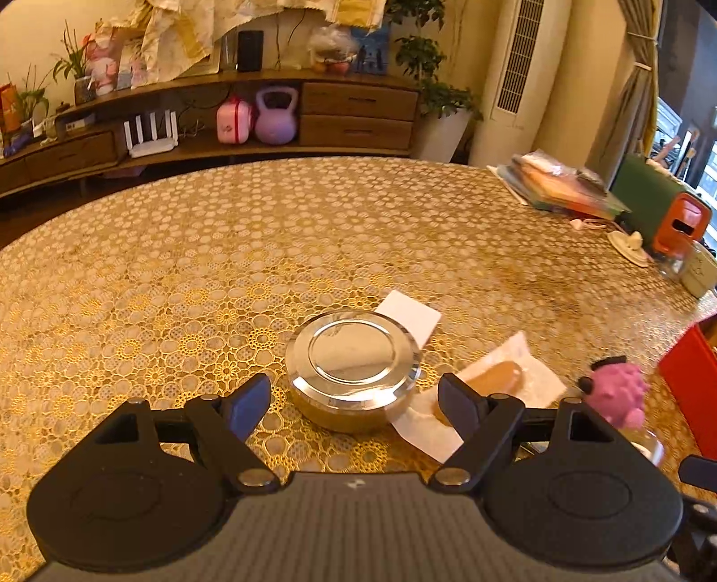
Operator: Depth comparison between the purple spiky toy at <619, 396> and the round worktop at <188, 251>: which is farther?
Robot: My answer is the round worktop.
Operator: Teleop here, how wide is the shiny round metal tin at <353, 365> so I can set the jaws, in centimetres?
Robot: Approximately 7.1 cm.
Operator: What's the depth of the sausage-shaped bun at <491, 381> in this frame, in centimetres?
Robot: Depth: 18.7 cm.
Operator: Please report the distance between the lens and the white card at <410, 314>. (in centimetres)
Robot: Somewhere near 23.1 cm.
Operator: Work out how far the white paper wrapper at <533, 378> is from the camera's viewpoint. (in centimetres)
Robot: The depth is 19.9 cm.
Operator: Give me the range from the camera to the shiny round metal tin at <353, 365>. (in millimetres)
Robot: 174 mm, roughly.
